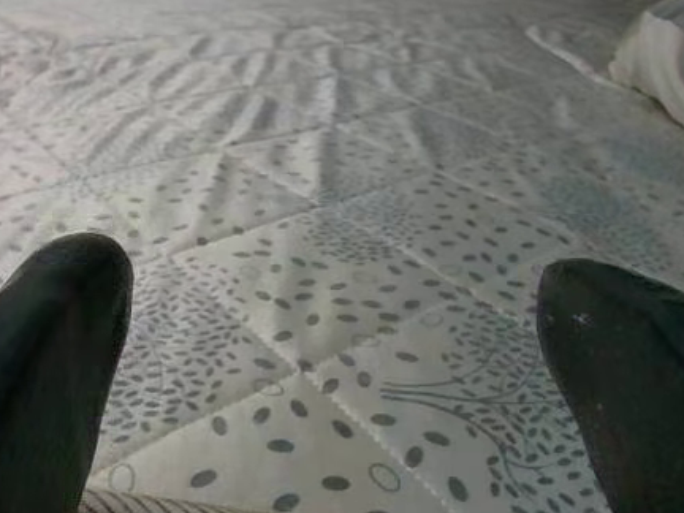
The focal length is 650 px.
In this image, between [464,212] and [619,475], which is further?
[464,212]

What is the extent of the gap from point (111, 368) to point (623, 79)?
0.667 metres

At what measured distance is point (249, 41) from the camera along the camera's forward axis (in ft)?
2.200

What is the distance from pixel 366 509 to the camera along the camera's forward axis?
0.661 ft

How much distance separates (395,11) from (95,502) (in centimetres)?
80.6

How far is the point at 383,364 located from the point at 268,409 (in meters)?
0.052

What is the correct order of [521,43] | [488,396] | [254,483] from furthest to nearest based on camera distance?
[521,43] → [488,396] → [254,483]

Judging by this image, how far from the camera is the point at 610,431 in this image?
84 millimetres

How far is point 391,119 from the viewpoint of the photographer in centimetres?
50.6

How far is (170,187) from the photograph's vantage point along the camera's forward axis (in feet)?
1.219

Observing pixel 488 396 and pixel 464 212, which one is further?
pixel 464 212

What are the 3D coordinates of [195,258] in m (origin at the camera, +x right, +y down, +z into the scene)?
(-0.072, 0.001, 0.310)

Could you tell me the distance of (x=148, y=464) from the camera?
8.08 inches

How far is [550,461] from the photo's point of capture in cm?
22.6

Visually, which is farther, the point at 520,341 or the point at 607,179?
the point at 607,179

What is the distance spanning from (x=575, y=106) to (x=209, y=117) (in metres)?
0.325

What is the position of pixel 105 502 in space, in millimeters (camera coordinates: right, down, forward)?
(-71, 74, 189)

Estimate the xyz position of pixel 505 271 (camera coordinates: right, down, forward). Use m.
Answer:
(0.081, 0.007, 0.328)

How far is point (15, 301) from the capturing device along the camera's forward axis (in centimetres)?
7.2

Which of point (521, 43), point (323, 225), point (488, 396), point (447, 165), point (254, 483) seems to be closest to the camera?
point (254, 483)

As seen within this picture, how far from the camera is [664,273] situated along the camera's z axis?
13.67 inches

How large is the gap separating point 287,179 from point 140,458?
0.222 metres

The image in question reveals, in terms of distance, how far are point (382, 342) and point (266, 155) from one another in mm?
196
